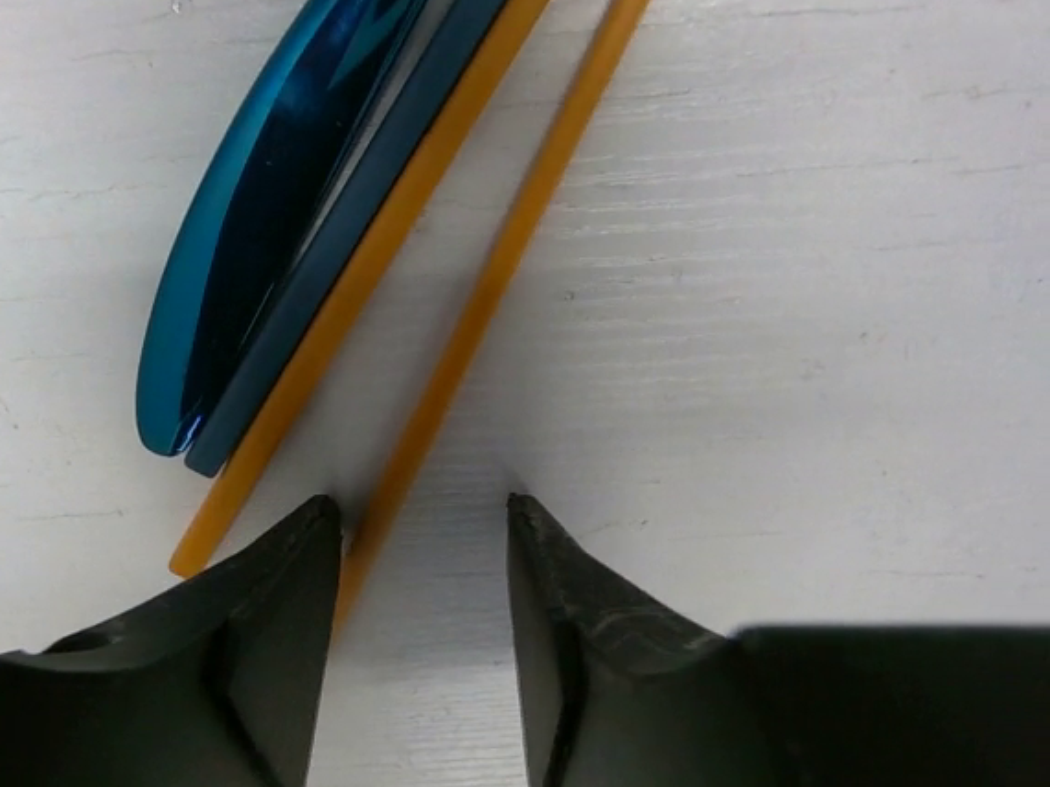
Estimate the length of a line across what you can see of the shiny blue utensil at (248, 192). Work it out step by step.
Real size ≈ 1.7 cm
Edge pixels: (206, 171), (309, 224)
Size in the image = √((309 − 206)² + (224 − 171)²) = 116 px
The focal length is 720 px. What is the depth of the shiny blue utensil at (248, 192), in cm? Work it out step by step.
Distance from the camera = focal length × real size / size in the image = 720 × 1.7 / 116 = 10.6 cm
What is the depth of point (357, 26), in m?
0.096
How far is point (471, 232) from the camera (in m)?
0.118
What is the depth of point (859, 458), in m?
0.143
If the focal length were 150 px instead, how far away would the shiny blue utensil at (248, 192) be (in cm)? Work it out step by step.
Distance from the camera = focal length × real size / size in the image = 150 × 1.7 / 116 = 2.2 cm
